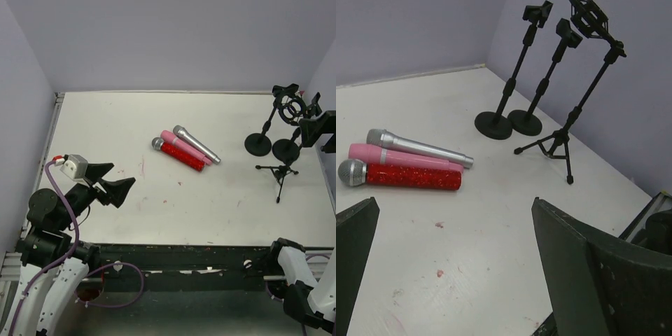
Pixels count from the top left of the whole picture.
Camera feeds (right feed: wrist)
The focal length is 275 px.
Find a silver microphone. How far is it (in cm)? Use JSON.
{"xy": [422, 147], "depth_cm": 59.4}
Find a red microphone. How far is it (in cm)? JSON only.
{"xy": [412, 176], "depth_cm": 53.1}
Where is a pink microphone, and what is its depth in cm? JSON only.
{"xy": [398, 155], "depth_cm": 55.8}
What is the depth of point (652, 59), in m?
0.686
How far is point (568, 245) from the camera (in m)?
0.098
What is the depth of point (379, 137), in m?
0.567
